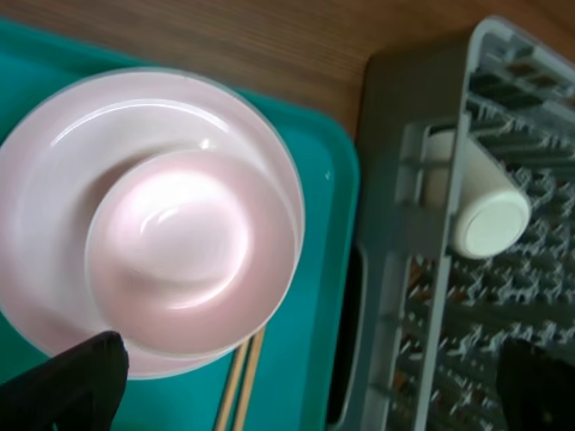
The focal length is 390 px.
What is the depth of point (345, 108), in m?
0.327
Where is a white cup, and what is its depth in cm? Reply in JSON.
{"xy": [495, 205], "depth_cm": 25.5}
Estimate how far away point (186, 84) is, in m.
0.237
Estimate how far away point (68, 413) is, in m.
0.075
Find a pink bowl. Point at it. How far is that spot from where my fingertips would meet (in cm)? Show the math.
Where the fingertips would meet: at (310, 354), depth ≈ 9.5 cm
Pink bowl: at (194, 244), depth ≈ 26.0 cm
Forward = object depth - fingertip depth = 26.0 - 9.5 = 16.5 cm
Right of the fingertips ≈ -7.9 cm
Down from the fingertips ≈ -1.5 cm
Straight-line distance = sqrt(forward^2 + right^2 + down^2) = sqrt(16.5^2 + (-7.9)^2 + (-1.5)^2) = 18.4 cm
